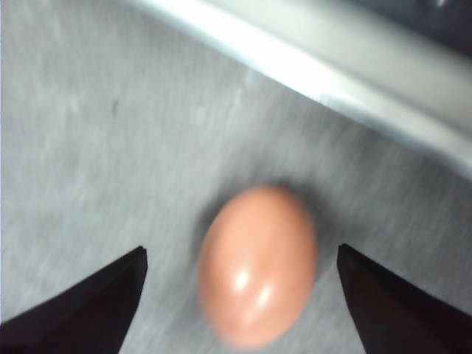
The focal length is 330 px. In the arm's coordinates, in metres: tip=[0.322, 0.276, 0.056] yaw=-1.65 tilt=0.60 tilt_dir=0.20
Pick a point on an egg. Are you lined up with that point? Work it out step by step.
Egg: at (258, 258)
Where the gripper would land, going straight down: (244, 255)
Offset right in the picture ~ 0.006 m
Offset up in the picture ~ -0.001 m
Picture right, in the arm's axes = (cos(yaw), sin(yaw)) = (cos(-1.65), sin(-1.65)) = (-0.079, -0.997)
Picture up, in the arm's axes = (-sin(yaw), cos(yaw)) = (0.997, -0.079)
Move = offset right * picture right + offset up * picture up = 0.006 * (-0.079, -0.997) + (-0.001) * (0.997, -0.079) = (-0.001, -0.006) m
Goal = tip + move = (0.322, 0.276) + (-0.001, -0.006) = (0.321, 0.270) m
Distance to move = sqrt((-0.001)**2 + (-0.006)**2) = 0.006 m
Lined up (within 0.02 m)? 0.006 < 0.02, so yes
